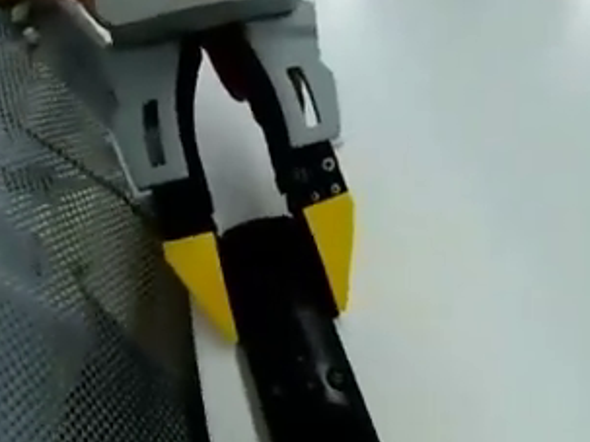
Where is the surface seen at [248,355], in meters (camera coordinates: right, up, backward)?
(-0.019, -0.052, -0.155)

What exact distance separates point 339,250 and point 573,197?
0.16 metres

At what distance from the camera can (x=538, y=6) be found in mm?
420

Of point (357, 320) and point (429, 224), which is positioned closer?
point (357, 320)

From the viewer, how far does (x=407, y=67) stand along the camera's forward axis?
0.995 feet

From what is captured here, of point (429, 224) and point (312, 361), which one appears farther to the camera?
point (429, 224)

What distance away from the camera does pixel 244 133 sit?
260mm

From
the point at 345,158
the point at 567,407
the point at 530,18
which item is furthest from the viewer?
the point at 530,18

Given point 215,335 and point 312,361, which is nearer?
point 312,361

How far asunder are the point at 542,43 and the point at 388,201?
298 millimetres

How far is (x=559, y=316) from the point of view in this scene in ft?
0.53

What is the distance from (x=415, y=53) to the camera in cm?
31.9

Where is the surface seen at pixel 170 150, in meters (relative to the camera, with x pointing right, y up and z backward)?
(-0.047, 0.027, -0.148)

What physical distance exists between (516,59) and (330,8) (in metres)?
0.20

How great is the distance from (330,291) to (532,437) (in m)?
0.10

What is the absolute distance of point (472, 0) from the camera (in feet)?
1.36

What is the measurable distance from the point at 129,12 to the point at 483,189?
19.5 cm

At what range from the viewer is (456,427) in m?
0.14

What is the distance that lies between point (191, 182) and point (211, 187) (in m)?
0.08

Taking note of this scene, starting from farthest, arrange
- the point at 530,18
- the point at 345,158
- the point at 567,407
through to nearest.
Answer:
the point at 530,18 → the point at 345,158 → the point at 567,407

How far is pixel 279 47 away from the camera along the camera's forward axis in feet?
0.50

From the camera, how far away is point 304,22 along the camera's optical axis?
0.505 feet

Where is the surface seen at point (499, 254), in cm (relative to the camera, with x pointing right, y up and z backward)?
(10.1, -1.5, -18.6)
